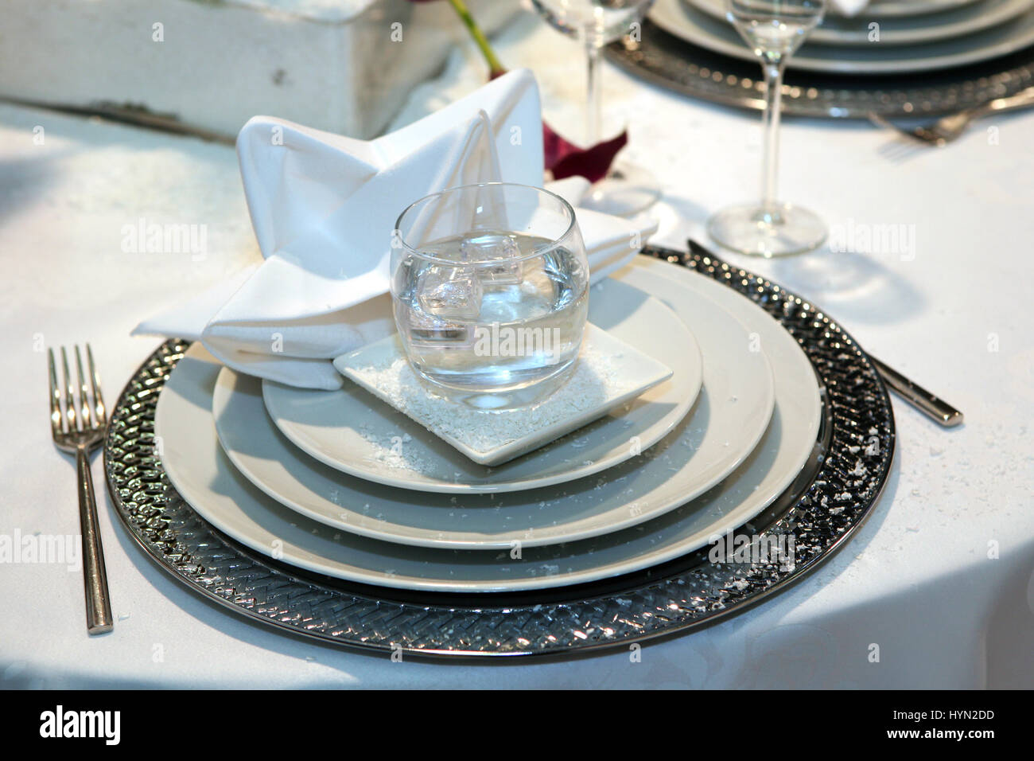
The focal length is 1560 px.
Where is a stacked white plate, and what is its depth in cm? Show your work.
Location: (517, 505)
Endpoints: (186, 500), (817, 417)
Apparent size = sqrt((817 - 186)^2 + (500 - 417)^2) = 636 px
Physical size ≈ 25.5 cm
Distance from the camera = focal length * physical size / apparent size = 1560 * 25.5 / 636 = 62.5 cm
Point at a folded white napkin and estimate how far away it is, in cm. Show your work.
Location: (357, 224)
Endpoints: (134, 331), (538, 133)
Apparent size = sqrt((538 - 134)^2 + (331 - 133)^2) = 450 px
Physical size ≈ 19.9 cm
Distance from the camera = focal length * physical size / apparent size = 1560 * 19.9 / 450 = 69.0 cm
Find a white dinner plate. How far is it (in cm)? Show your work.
Location: (491, 568)
Endpoints: (196, 506), (806, 454)
Apparent size = sqrt((806 - 196)^2 + (506 - 454)^2) = 612 px
Physical size ≈ 24.3 cm
Distance from the camera = focal length * physical size / apparent size = 1560 * 24.3 / 612 = 61.9 cm
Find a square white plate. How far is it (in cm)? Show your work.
Location: (520, 426)
Endpoints: (347, 376), (669, 376)
Apparent size = 669 - 347 = 322 px
Physical size ≈ 13.0 cm
Distance from the camera = focal length * physical size / apparent size = 1560 * 13.0 / 322 = 63.0 cm
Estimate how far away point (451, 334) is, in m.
0.61
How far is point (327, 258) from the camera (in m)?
0.68
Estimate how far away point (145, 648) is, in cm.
59.7
